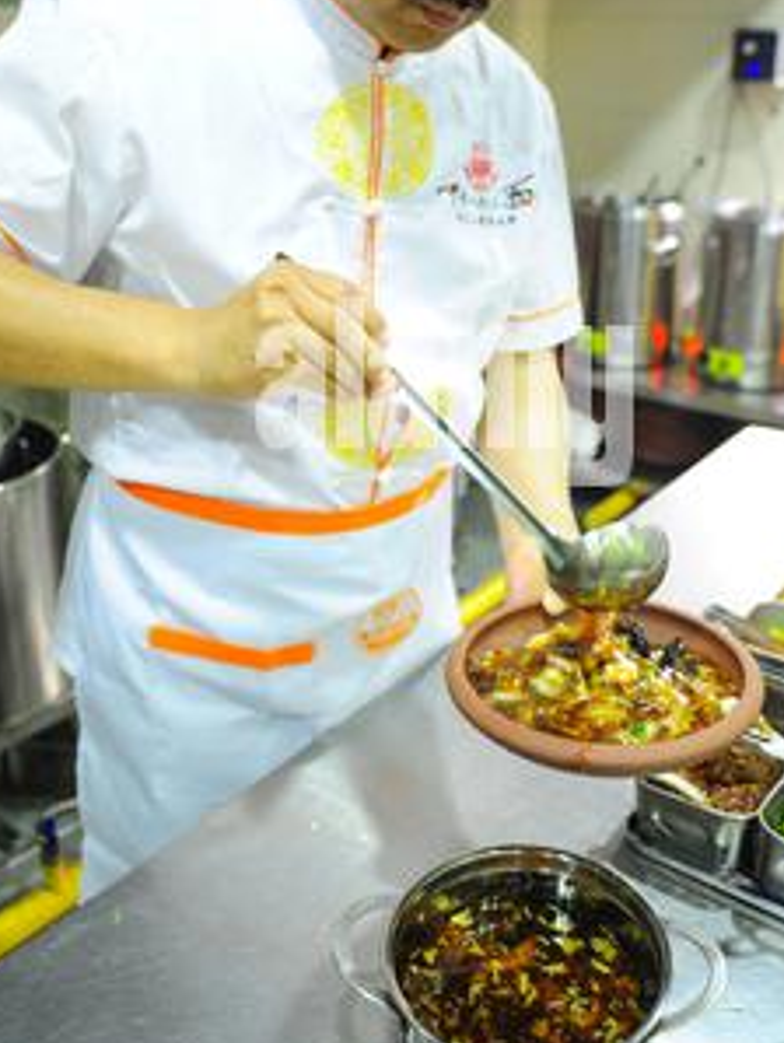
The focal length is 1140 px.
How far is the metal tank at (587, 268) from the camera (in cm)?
347.9
